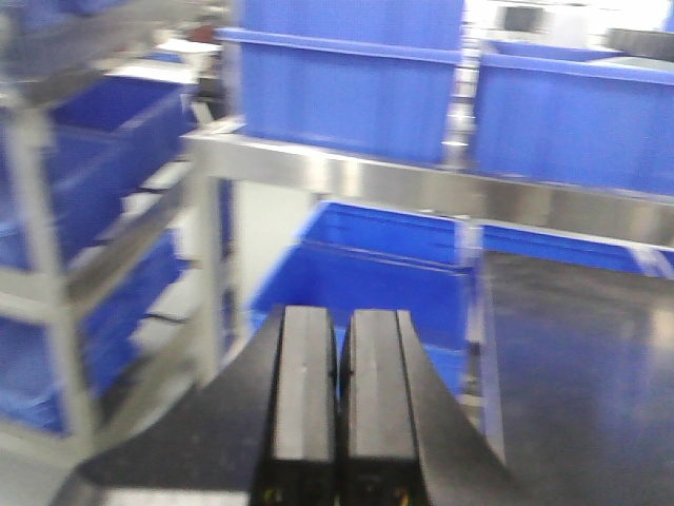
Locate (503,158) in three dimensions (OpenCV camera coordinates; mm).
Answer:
(245, -99, 708)

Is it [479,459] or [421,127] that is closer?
[479,459]

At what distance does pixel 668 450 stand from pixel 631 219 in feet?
1.246

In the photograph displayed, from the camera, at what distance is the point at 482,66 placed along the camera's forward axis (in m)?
0.690

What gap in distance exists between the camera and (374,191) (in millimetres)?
704

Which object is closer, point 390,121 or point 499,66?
point 499,66

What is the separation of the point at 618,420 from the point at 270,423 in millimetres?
462

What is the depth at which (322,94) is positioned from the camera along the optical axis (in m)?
0.734

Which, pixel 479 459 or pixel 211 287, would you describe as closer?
pixel 479 459

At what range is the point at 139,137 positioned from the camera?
40.23 inches

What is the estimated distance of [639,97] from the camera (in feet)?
2.184

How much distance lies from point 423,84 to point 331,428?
67.3 centimetres

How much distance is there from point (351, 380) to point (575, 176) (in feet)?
2.346

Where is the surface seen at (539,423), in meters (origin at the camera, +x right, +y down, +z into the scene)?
(0.179, 0.160, 0.434)

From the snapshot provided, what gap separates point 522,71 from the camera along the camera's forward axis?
0.672m

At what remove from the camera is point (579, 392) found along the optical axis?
1.533 feet

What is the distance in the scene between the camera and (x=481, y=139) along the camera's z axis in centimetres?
70.6

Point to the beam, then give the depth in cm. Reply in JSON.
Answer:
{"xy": [421, 186], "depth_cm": 68.3}
